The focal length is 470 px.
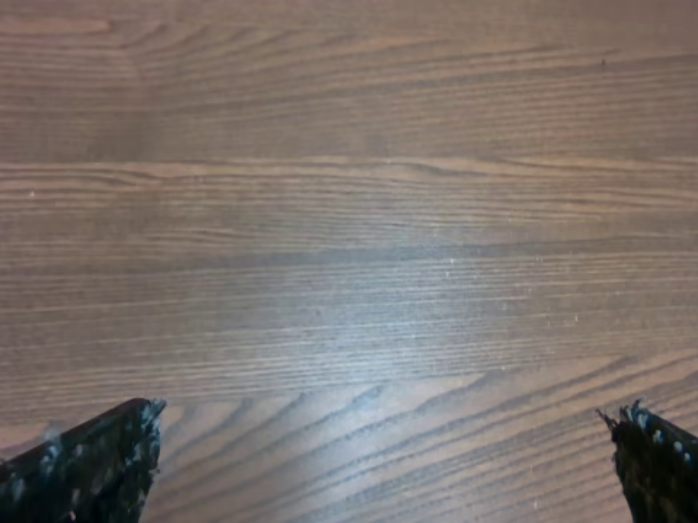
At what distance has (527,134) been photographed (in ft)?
1.217

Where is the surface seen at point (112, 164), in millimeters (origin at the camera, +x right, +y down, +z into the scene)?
(-154, -63, 324)

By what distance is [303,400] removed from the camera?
282 millimetres

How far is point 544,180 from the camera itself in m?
0.356

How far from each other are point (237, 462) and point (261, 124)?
8.86 inches

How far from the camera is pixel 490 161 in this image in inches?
14.07

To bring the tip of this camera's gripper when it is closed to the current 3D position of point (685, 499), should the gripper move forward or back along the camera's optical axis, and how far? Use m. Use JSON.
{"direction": "back", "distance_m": 0.025}

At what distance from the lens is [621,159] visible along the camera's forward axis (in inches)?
14.67

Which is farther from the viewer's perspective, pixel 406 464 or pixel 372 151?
pixel 372 151

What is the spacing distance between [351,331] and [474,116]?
20.2cm

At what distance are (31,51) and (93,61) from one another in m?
0.041

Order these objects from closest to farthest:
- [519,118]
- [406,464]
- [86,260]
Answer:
[406,464] < [86,260] < [519,118]

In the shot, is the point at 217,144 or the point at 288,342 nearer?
the point at 288,342

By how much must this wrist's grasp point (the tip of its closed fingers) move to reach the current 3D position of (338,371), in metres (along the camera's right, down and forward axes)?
(-0.014, 0.033, 0.195)

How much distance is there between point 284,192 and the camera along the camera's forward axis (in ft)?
1.080

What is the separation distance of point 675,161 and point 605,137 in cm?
6.6

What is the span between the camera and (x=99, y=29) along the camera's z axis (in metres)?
0.363

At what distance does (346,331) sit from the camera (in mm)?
299

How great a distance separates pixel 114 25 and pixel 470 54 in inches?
10.96

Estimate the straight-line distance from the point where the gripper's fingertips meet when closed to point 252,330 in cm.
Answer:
21.0

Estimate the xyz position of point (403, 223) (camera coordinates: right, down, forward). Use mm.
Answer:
(39, -27, 330)

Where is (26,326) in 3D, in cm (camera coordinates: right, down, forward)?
(-18.1, 3.7, 28.3)

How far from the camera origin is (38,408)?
0.268 meters

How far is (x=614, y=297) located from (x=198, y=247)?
0.952 ft

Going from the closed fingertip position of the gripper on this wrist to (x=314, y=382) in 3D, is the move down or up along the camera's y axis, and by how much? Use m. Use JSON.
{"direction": "down", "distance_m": 0.039}

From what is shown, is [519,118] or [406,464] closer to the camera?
[406,464]

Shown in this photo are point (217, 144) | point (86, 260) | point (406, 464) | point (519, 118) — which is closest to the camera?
point (406, 464)
